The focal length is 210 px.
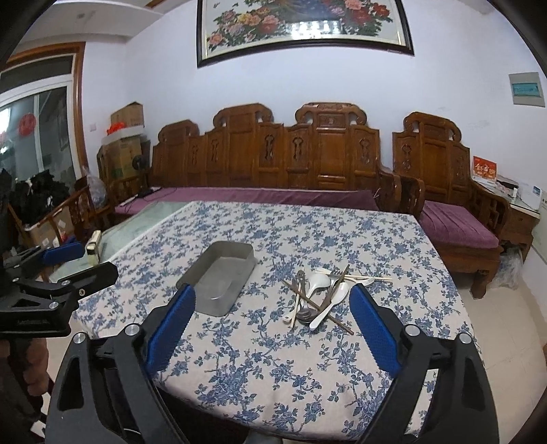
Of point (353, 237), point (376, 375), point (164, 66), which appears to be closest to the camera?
point (376, 375)

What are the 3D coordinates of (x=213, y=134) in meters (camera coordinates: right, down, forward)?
(-0.501, -0.823, 1.625)

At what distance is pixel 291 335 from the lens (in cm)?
35.1

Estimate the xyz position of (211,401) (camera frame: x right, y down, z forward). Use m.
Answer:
(-0.093, 0.262, 0.234)

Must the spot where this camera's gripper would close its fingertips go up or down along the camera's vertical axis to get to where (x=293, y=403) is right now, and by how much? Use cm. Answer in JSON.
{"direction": "down", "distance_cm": 21.9}

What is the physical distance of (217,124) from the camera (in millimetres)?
1586

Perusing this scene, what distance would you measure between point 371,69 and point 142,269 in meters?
1.789

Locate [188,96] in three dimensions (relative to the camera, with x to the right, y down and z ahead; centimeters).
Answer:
(-78.7, -125.5, 157.4)

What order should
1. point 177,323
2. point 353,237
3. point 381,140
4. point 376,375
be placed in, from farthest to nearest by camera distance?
point 381,140
point 353,237
point 376,375
point 177,323

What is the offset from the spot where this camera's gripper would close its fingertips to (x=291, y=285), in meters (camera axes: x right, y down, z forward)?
(0.044, 0.091, 0.347)

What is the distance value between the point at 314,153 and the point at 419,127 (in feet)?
2.758

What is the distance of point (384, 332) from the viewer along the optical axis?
74 millimetres

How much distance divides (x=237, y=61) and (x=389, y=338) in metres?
1.946

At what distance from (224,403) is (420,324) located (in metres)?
0.390

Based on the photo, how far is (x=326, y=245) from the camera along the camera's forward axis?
2.017 feet

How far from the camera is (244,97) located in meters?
1.457

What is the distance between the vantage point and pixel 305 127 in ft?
4.597

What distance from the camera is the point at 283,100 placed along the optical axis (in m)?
1.389

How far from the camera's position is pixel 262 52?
123.7 centimetres

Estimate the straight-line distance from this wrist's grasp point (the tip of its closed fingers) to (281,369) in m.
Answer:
0.250

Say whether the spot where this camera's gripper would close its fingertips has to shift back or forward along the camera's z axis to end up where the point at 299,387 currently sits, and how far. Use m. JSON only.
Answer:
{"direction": "forward", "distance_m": 0.128}

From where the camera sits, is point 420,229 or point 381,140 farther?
point 381,140

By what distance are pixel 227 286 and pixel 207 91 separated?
177.1 centimetres

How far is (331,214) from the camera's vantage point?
2.666ft

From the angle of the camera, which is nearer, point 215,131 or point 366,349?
point 366,349

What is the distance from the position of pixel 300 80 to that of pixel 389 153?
2.822 feet

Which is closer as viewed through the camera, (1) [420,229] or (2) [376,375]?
(2) [376,375]
